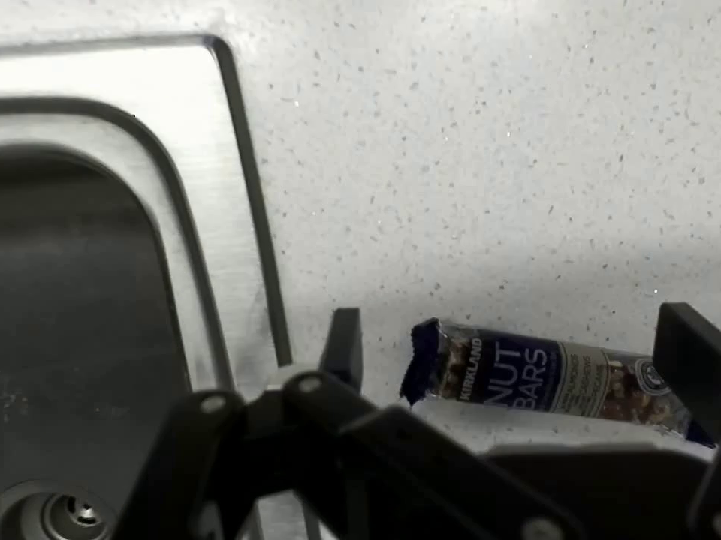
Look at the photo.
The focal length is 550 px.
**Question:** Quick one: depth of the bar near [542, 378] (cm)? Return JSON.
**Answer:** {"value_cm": 24.7}

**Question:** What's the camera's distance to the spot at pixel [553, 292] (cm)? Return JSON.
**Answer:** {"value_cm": 26.0}

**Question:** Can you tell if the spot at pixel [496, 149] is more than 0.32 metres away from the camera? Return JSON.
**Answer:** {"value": false}

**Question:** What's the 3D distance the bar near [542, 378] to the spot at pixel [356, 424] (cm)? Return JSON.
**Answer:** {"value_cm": 17.6}

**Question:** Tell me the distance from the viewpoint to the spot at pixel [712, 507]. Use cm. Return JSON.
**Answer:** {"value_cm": 6.8}

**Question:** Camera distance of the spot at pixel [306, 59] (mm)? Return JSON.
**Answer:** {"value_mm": 241}

